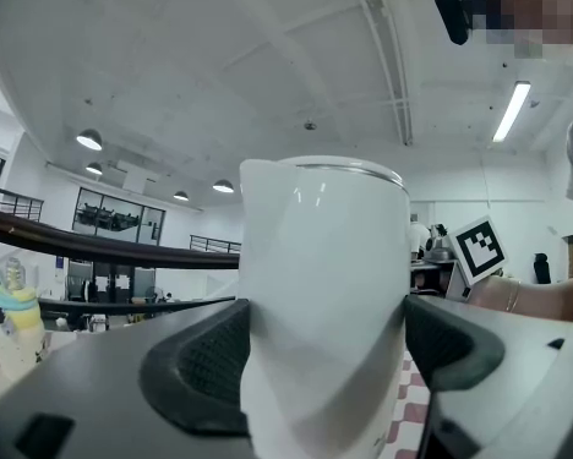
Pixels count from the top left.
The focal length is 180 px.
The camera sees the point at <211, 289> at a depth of 6.46 metres.
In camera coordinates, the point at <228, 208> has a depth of 6.29 metres.
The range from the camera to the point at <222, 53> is 2.04 metres.
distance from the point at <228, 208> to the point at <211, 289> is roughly 2.88 metres
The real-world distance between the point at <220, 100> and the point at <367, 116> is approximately 2.79 metres.
